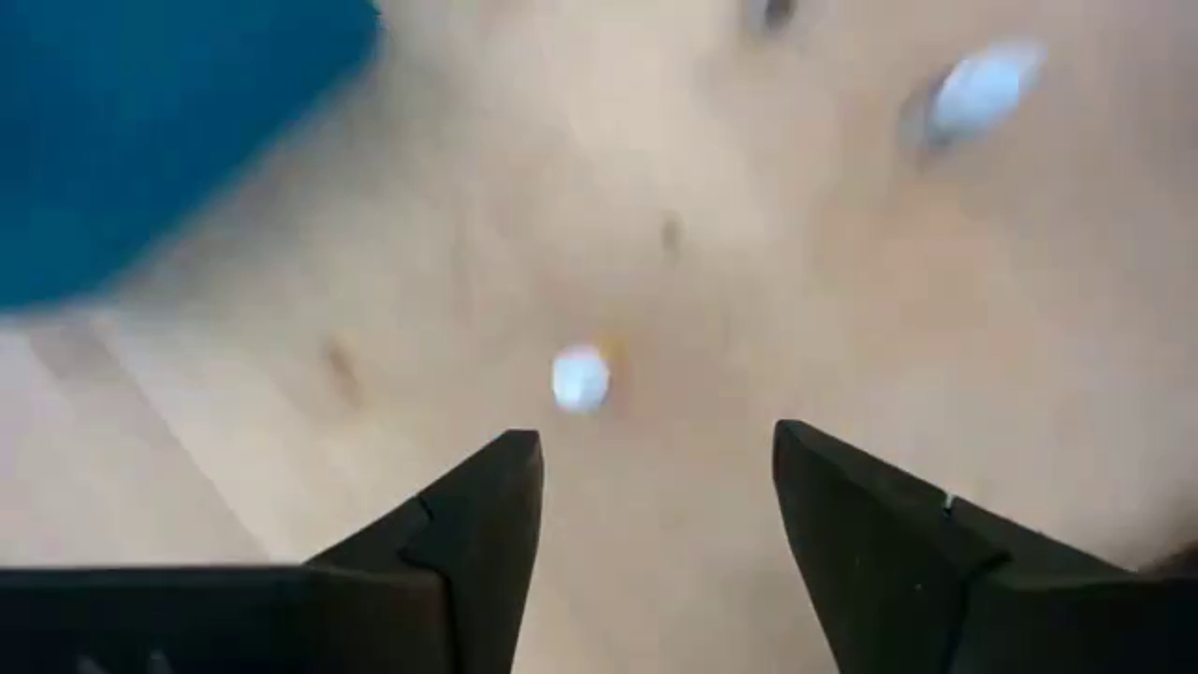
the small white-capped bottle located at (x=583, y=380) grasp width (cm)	2.1
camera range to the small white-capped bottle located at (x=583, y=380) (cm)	21.1
